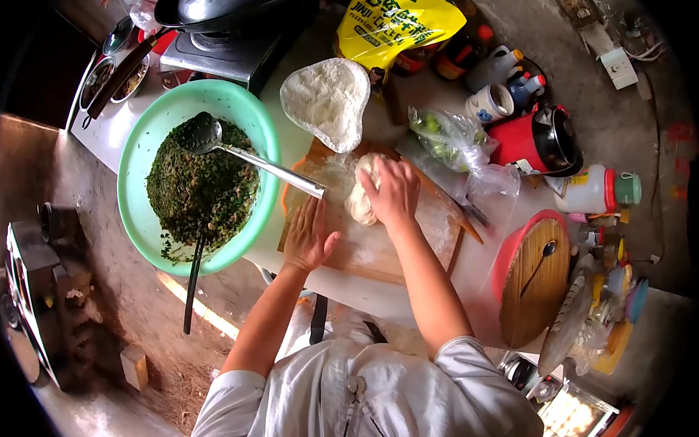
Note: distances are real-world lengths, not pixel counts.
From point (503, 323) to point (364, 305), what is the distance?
1.140 ft

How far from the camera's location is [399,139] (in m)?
0.506

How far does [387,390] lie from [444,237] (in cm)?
39.5

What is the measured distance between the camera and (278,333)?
32.7 centimetres

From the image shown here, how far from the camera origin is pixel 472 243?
22.29 inches

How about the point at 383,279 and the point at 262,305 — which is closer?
the point at 262,305

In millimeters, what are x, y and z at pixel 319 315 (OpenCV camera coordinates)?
(-73, 233, 531)

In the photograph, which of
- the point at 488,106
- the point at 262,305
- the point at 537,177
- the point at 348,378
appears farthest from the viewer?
the point at 537,177

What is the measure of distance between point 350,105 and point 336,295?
16.05 inches

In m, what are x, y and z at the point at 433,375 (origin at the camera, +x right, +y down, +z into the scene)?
(0.102, 0.192, 0.226)

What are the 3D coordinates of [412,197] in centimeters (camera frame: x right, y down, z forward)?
(11.0, -3.6, 40.2)

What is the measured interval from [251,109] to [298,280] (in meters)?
0.323

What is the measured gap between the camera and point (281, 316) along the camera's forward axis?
340 millimetres

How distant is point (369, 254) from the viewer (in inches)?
19.49

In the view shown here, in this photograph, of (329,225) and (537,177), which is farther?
(537,177)

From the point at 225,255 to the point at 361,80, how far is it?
42.5cm

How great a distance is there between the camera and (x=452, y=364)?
235mm

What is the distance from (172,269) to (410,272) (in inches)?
16.70

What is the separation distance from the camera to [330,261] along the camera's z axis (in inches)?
19.63

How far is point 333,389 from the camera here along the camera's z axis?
21.2 cm

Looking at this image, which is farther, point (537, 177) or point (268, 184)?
point (537, 177)

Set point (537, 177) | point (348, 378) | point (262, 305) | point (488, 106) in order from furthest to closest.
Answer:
point (537, 177)
point (488, 106)
point (262, 305)
point (348, 378)

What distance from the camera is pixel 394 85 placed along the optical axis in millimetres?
500
